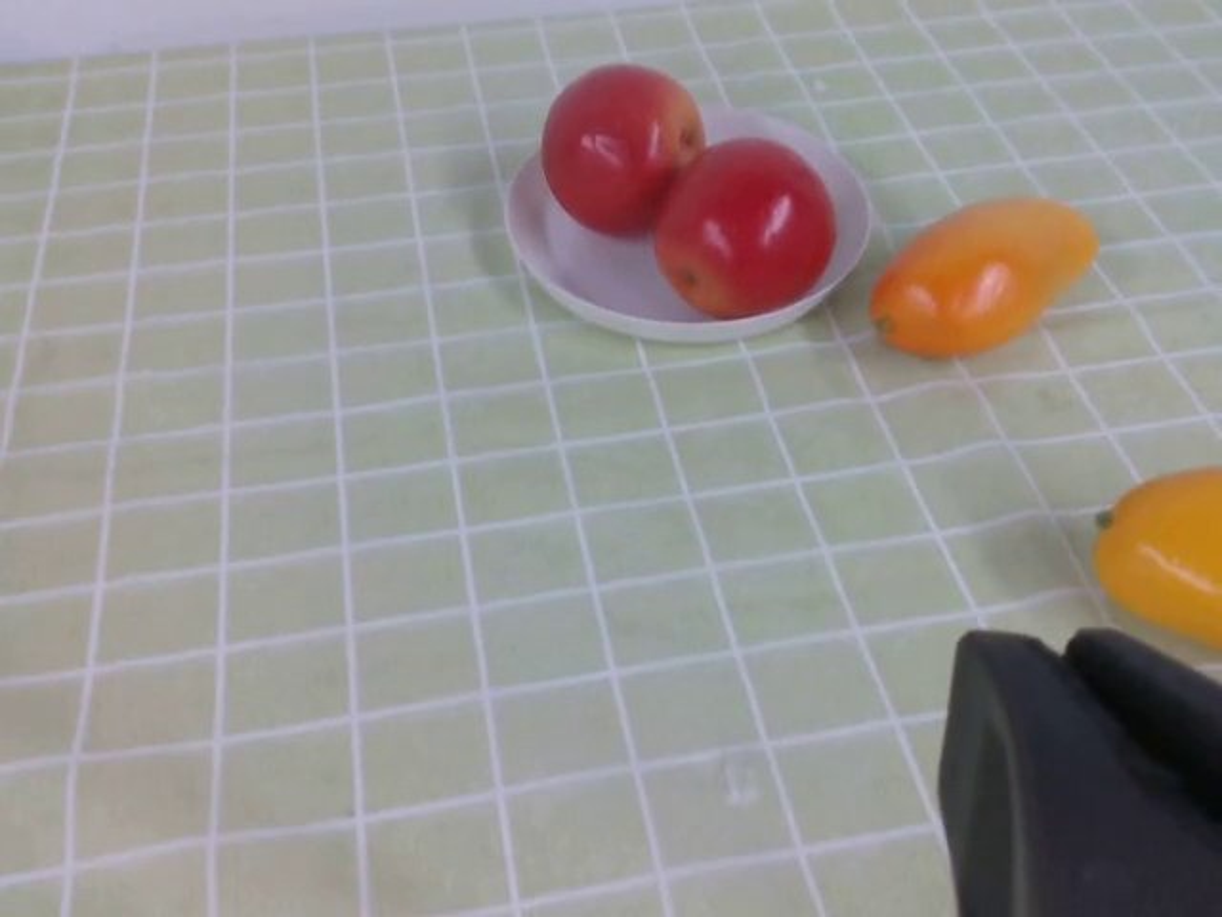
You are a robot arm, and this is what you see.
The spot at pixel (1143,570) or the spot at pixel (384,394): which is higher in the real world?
It's the spot at pixel (1143,570).

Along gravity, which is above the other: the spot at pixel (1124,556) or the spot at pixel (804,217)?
The spot at pixel (804,217) is higher.

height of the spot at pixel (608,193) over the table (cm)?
Its height is 4.4cm.

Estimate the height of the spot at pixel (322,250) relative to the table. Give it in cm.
It's 0.0cm up.

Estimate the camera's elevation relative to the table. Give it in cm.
The camera is at 37.2cm.

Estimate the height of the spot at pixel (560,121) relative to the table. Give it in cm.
It's 6.6cm up.

